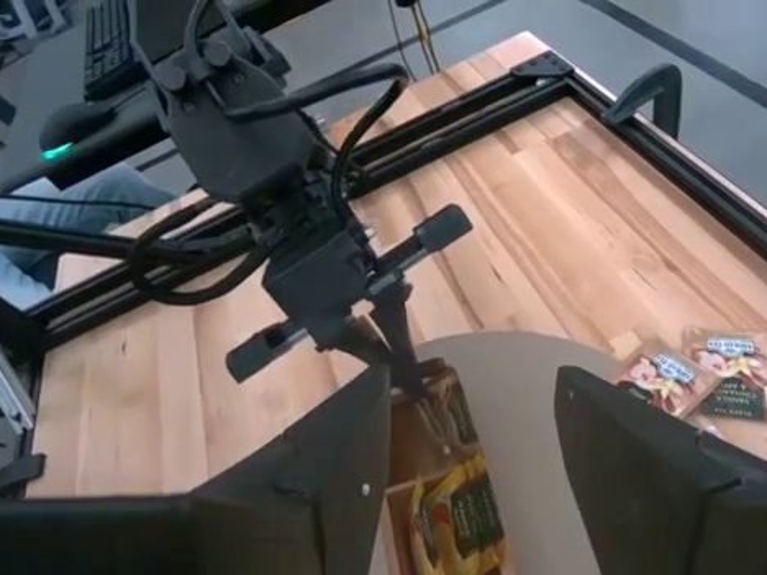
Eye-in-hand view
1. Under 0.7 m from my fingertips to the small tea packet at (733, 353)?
yes
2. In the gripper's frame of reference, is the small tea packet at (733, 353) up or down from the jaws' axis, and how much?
down 0.129 m
